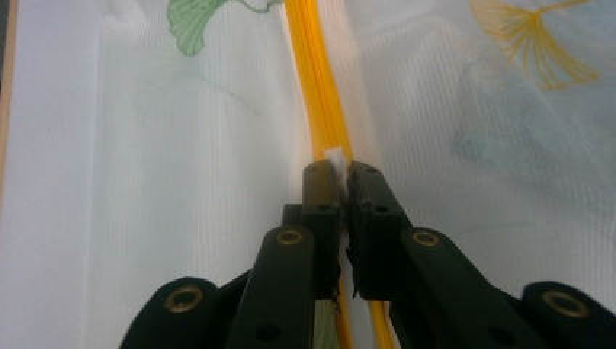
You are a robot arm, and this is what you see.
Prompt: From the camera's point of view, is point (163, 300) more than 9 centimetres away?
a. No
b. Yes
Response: a.

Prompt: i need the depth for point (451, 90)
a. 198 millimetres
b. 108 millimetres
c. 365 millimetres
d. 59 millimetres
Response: b.

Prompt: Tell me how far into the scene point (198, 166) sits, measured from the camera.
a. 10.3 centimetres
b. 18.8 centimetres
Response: a.

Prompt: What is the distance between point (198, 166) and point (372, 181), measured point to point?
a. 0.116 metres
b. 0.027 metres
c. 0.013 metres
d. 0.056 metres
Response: d.

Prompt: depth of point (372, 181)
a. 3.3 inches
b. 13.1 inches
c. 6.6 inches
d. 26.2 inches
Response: a.

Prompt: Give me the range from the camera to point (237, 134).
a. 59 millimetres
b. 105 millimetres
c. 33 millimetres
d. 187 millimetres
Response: b.

